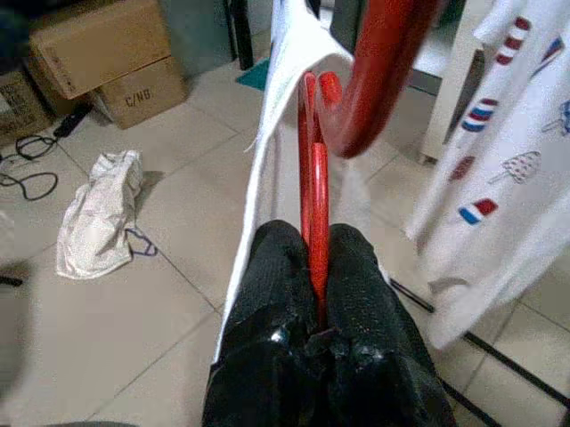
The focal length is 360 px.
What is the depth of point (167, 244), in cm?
104.2
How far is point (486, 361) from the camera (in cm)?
79.3
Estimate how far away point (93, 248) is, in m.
1.002
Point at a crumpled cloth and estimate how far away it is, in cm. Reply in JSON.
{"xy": [99, 214], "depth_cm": 104.2}
